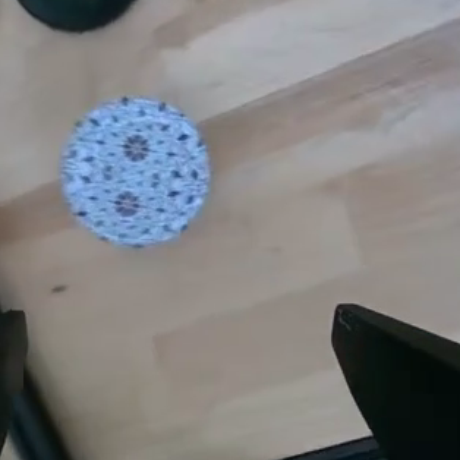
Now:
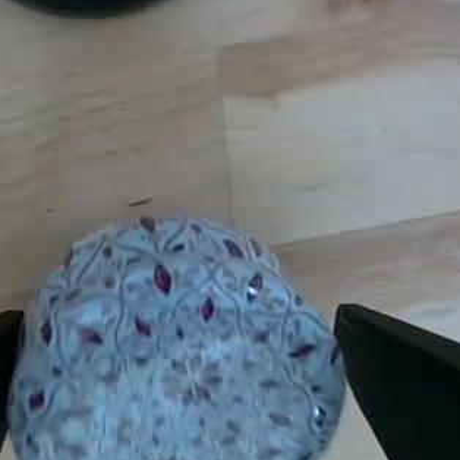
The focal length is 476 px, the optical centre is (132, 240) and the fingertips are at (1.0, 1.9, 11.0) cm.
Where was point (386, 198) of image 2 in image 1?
[260, 82]
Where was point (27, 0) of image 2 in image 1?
[67, 30]
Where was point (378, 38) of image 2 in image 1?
[229, 5]
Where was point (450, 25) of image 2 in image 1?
out of view
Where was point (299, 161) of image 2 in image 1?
[206, 73]
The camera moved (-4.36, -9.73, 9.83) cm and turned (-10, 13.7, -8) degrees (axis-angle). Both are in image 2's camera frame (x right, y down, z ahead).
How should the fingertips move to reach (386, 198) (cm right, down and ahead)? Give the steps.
Same point in image 1: (260, 82)
Lens distortion: small
With the camera's turn undone = (260, 82) rotated by (10, -13.7, 8) degrees = (175, 5)
Disparity in x = 175 - 386 = -211 px
Pixels from centre = 175 - 132 = 43 px
Depth = (focal length * move right - pixels from centre * move ahead) / disparity = (476 * (-4.36) - 43 * 9.83) / (-211) = (-2075.36 - 422.69) / (-211) = -2498.05 / (-211) = 11.8 cm
Right of the camera = (x - centre x) * depth / focal length = (386 - 132) * 11.8 / 476 = 6.3 cm
Down from the camera = (y - centre y) * depth / focal length = (198 - 240) * 11.8 / 476 = -1.0 cm
Offset = (right, down, depth) - fingertips = (6.3, -1.0, 11.8) - (1.0, 1.9, 11.0) = (5.3, -2.9, 0.8) cm
Between the fingers? no
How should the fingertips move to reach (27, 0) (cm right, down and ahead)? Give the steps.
Same point in image 1: (67, 30)
Lens distortion: small
With the camera's turn undone = (67, 30) rotated by (10, -13.7, 8) degrees = (-26, -113)
Disparity in y = -113 - 0 = -113 px
Pixels from centre = -113 - 240 = -353 px
Depth = (focal length * move down - pixels from centre * move ahead) / disparity = (476 * (-9.73) - (-353) * 9.83) / (-113) = (-4631.48 - (-3469.99)) / (-113) = -1161.49 / (-113) = 10.3 cm
Right of the camera = (x - centre x) * depth / focal length = (27 - 132) * 10.3 / 476 = -2.3 cm
Down from the camera = (y - centre y) * depth / focal length = (0 - 240) * 10.3 / 476 = -5.2 cm
Offset = (right, down, depth) - fingertips = (-2.3, -5.2, 10.3) - (1.0, 1.9, 11.0) = (-3.3, -7.1, -0.7) cm
Between the fingers? no
